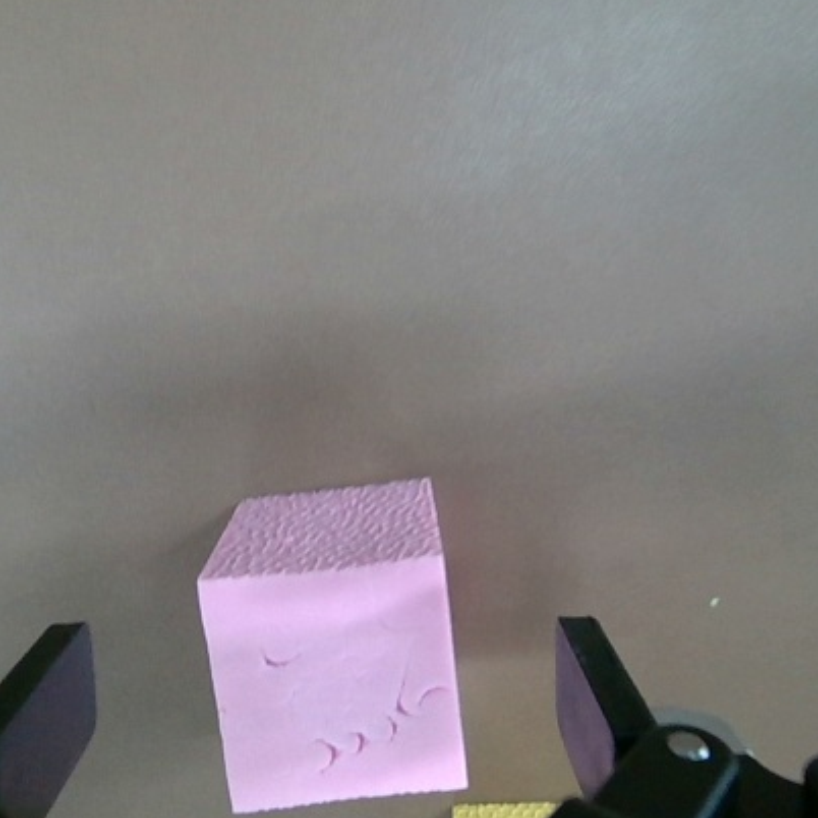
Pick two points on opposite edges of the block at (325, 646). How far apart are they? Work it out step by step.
True span ≈ 5.9 cm
Opposite edges: (209, 660), (450, 633)
Span in pixels = √((450 − 209)² + (660 − 633)²) = 243 px
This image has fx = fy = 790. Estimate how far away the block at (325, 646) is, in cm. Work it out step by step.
Distance from the camera = focal length × true span / span in pixels = 790 × 5.9 / 243 = 19.2 cm
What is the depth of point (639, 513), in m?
0.245
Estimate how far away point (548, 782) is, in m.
0.259
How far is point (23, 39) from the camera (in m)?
0.227
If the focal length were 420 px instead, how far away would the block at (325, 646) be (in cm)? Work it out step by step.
Distance from the camera = focal length × true span / span in pixels = 420 × 5.9 / 243 = 10.2 cm
